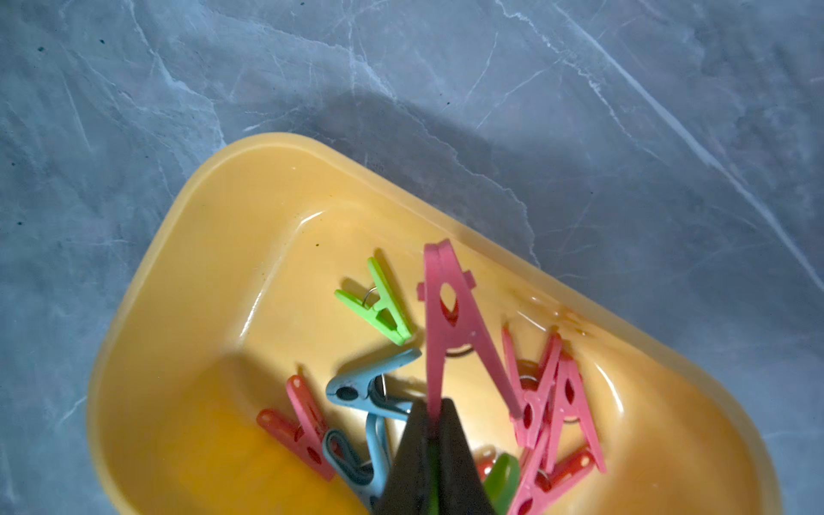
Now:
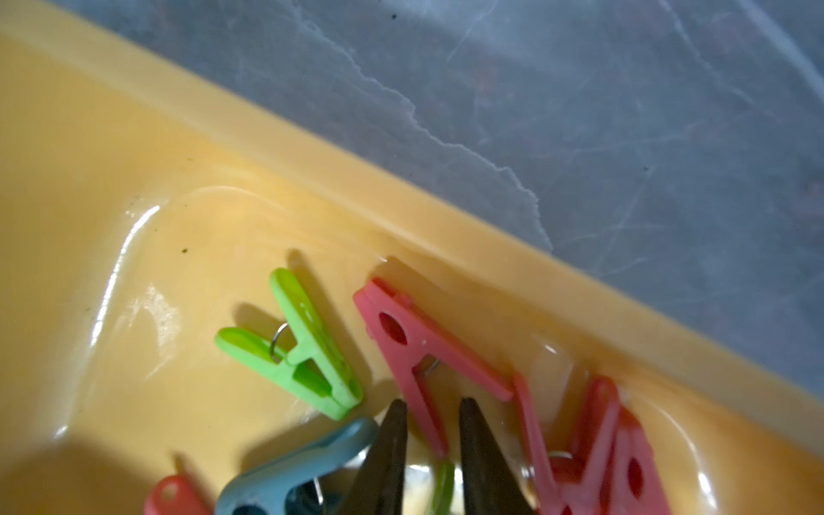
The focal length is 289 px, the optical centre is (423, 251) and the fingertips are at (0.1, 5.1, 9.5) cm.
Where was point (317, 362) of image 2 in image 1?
[390, 310]
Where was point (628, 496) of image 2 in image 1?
[565, 401]
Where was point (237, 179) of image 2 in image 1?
[353, 208]
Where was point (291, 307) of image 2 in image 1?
[379, 278]
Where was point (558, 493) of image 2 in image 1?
[523, 396]
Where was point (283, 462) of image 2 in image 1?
[368, 365]
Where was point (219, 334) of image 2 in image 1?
[336, 291]
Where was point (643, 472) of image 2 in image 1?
[574, 387]
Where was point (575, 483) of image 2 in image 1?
[533, 390]
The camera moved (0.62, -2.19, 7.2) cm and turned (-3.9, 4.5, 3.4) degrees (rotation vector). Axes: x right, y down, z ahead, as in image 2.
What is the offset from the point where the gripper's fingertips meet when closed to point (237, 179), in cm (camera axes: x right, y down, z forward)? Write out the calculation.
Same point in image 1: (353, 208)
Lens distortion: small
Corrected for the turn = (353, 208) rotated by (3.9, -4.5, -3.4) degrees = (324, 192)
Shift in x = 324 − 237 = 87 px
Pixels from centre = 324 − 423 = -99 px
Depth = (focal length × move right − pixels from centre × move ahead) ÷ shift = (289 × 0.62 − (-99) × 7.2) ÷ 87 = (179.18 − (-712.8)) ÷ 87 = 891.98 ÷ 87 = 10.3 cm
Right of the camera ≈ -6.7 cm
Down from the camera ≈ -2.4 cm
From the fingertips = (right, down, depth) − fingertips = (-6.7, -2.4, 10.3) − (0.1, 5.1, 9.5) = (-6.8, -7.5, 0.8) cm
If I closed now, would that point be between the fingertips? no
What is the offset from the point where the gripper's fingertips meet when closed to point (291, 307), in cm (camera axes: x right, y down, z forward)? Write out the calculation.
Same point in image 1: (379, 278)
Lens distortion: small
Corrected for the turn = (379, 278) rotated by (3.9, -4.5, -3.4) degrees = (357, 262)
Shift in x = 357 − 291 = 66 px
Pixels from centre = 357 − 423 = -66 px
Depth = (focal length × move right − pixels from centre × move ahead) ÷ shift = (289 × 0.62 − (-66) × 7.2) ÷ 66 = (179.18 − (-475.2)) ÷ 66 = 654.38 ÷ 66 = 9.9 cm
Right of the camera = (x − centre x) × depth ÷ focal length = (291 − 423) × 9.9 ÷ 289 = -4.5 cm
Down from the camera = (y − centre y) × depth ÷ focal length = (307 − 251) × 9.9 ÷ 289 = 1.9 cm
From the fingertips = (right, down, depth) − fingertips = (-4.5, 1.9, 9.9) − (0.1, 5.1, 9.5) = (-4.6, -3.2, 0.4) cm
If I closed now, would that point be between the fingertips? no
